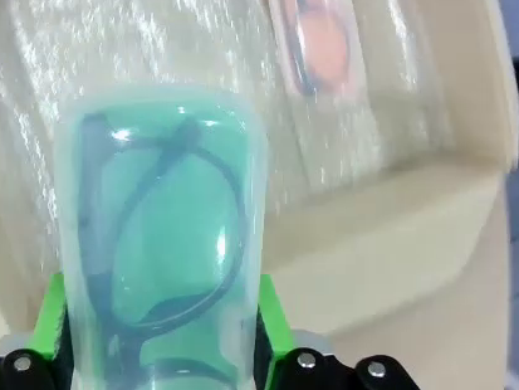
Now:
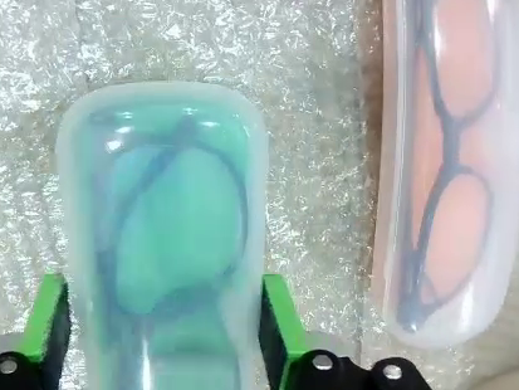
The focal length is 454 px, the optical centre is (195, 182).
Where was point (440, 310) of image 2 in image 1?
[328, 89]
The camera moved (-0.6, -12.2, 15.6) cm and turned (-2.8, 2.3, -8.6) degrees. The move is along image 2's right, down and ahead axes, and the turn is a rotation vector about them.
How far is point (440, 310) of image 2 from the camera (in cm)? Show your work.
In image 1: (328, 89)
Lens distortion: too large to triangulate
Estimated depth ≈ 16.5 cm
